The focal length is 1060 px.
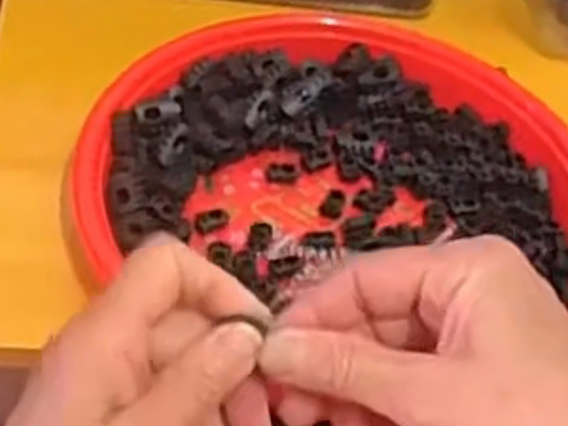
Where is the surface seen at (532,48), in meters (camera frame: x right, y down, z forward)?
(0.139, -0.093, 0.617)

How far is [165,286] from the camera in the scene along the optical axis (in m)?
0.349

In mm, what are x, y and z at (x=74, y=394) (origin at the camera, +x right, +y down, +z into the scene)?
(-63, 55, 318)

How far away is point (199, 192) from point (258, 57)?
87mm

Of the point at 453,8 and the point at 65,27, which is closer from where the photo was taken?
the point at 65,27

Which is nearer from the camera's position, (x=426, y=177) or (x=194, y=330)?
(x=194, y=330)

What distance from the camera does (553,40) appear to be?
623mm

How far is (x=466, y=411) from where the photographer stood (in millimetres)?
318

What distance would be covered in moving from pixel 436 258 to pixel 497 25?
12.41 inches

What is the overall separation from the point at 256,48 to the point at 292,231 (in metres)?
0.115

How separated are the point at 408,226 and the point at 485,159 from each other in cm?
6.6

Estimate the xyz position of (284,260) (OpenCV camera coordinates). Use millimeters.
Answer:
(0, 21, 475)

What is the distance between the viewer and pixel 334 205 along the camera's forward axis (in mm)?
507

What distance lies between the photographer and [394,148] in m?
0.536

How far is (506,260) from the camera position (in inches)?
13.40

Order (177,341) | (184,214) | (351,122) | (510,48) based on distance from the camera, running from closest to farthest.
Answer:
(177,341), (184,214), (351,122), (510,48)

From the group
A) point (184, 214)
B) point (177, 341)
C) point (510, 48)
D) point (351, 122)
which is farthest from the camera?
point (510, 48)

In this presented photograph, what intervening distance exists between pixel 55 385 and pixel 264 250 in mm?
169

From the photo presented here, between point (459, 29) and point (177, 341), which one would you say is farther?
point (459, 29)

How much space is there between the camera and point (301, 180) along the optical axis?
51.6cm

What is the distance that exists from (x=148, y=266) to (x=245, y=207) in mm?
154

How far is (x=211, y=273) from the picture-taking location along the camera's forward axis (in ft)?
1.176

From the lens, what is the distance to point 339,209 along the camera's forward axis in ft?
1.656
